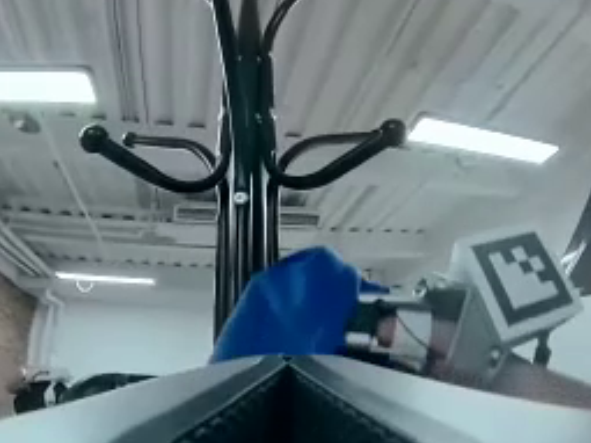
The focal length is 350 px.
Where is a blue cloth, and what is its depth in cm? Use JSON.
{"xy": [297, 307], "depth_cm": 19.8}
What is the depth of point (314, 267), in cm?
21.3
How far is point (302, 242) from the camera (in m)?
3.936
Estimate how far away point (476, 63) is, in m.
2.205
